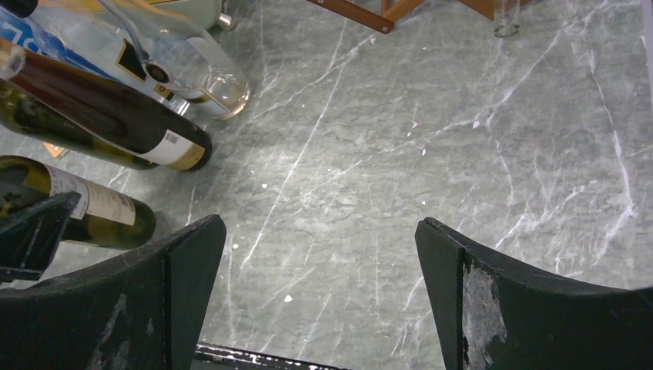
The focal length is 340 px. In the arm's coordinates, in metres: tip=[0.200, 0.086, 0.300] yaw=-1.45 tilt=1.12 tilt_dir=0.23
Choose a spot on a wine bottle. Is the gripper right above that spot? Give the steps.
Wine bottle: at (186, 62)
Going straight down, the gripper lands at: (380, 251)
Offset right in the image ≈ -0.214 m
Offset up in the image ≈ 0.221 m
Image right, in the arm's axes = (cos(yaw), sin(yaw)) = (cos(-1.45), sin(-1.45)) = (0.121, -0.993)
Image up, in the arm's axes = (-sin(yaw), cos(yaw)) = (0.993, 0.121)
Move = offset right * image right + offset up * image up = -0.214 * (0.121, -0.993) + 0.221 * (0.993, 0.121) = (0.194, 0.239) m
New position = tip + move = (0.200, 0.086) + (0.194, 0.239) = (0.394, 0.325) m
Length of the move = sqrt(0.194^2 + 0.239^2) = 0.308 m
Lined up (within 0.02 m)? 0.308 >= 0.02, so no
